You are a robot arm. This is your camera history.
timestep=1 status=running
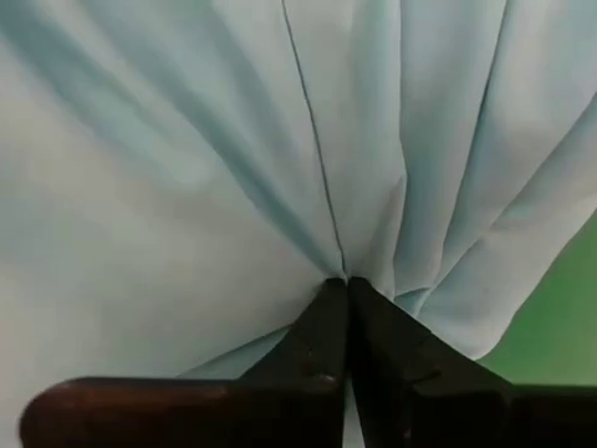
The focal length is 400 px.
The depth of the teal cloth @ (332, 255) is 107 millimeters.
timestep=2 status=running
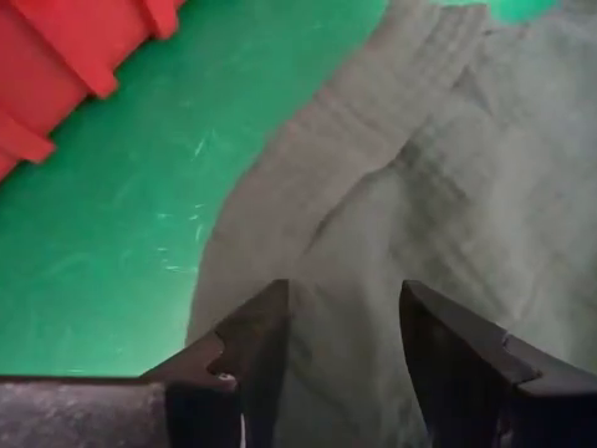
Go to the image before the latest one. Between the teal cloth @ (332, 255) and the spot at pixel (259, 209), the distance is 23 millimeters.
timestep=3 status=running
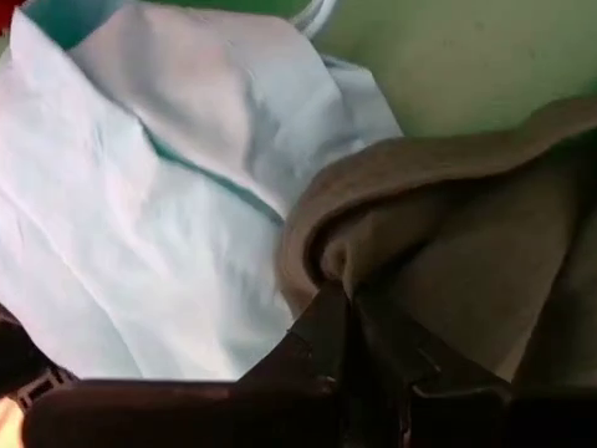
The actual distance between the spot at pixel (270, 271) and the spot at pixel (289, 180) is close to 36 millimeters.
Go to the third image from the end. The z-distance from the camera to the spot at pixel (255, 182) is 102 millimeters.
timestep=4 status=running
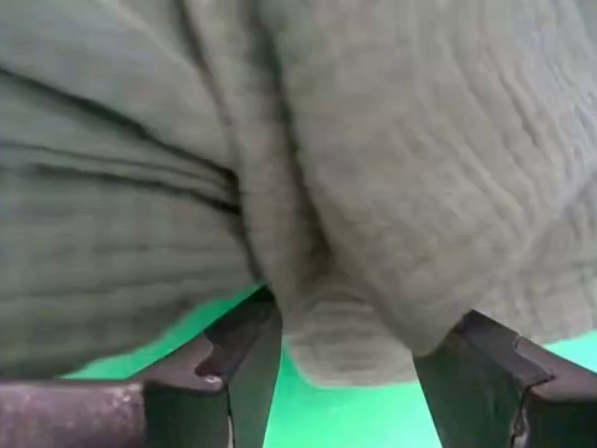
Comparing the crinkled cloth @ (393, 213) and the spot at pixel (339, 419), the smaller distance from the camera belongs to the crinkled cloth @ (393, 213).
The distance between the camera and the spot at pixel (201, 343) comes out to 69 millimeters.
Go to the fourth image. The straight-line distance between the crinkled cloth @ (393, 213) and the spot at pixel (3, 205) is 74 millimeters.
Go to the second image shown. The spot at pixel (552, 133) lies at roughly 142 millimeters from the camera.
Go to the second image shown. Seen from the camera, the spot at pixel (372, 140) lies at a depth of 139 millimeters.
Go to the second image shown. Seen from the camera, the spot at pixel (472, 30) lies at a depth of 149 millimeters.
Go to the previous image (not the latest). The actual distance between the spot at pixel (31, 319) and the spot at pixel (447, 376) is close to 218 millimeters.
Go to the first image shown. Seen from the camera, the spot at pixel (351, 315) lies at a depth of 85 millimeters.
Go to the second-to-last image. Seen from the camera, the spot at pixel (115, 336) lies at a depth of 191 millimeters.
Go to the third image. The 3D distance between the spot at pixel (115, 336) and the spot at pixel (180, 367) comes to 38 millimeters.
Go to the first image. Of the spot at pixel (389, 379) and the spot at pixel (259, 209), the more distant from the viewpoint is the spot at pixel (259, 209).
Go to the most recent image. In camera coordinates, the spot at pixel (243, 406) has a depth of 66 millimeters.
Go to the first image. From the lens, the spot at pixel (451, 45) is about 97 millimeters away.
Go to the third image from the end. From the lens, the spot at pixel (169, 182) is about 140 millimeters away.
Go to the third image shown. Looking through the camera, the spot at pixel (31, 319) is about 205 millimeters away.
